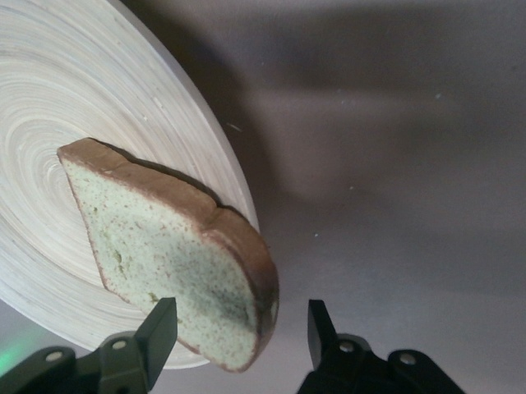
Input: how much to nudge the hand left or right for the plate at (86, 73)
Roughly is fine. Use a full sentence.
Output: Relative to the jaws, the side-to-side position of the plate is 79 mm left.
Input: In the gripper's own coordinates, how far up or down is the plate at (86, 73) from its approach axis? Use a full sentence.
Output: The up/down move of the end effector in its own frame that lines it up with the plate at (86, 73) is 123 mm up.
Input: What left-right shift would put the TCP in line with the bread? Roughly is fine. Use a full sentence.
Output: I need to move sideways to line up with the bread, and the move is 41 mm left.
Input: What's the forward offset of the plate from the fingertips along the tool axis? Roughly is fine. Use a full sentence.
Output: The axial distance from the jaws to the plate is 10 mm.
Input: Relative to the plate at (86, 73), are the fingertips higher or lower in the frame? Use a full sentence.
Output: In the frame, the fingertips appear lower than the plate at (86, 73).
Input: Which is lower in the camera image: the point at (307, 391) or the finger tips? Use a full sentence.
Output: The point at (307, 391) is lower in the camera image.
